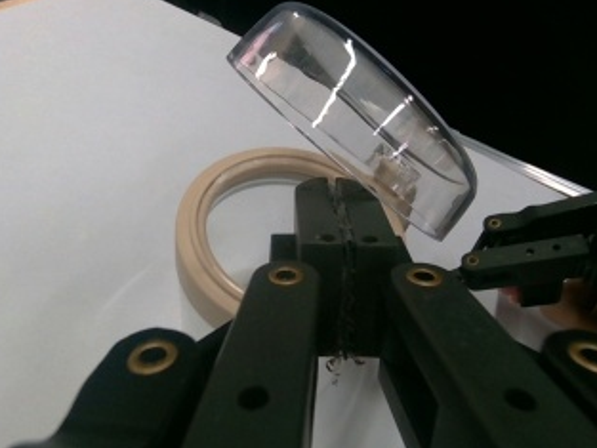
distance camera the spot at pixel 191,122 I'd estimate 12.1 inches.
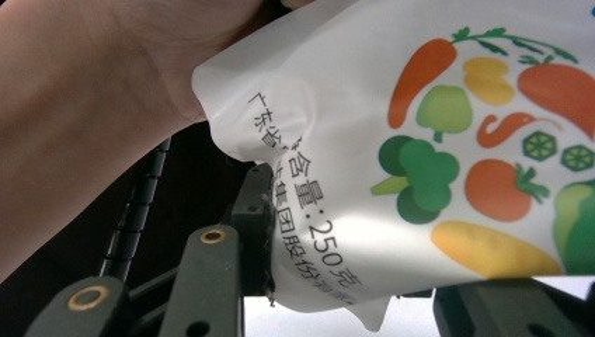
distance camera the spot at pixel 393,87 I'd estimate 2.5 inches.
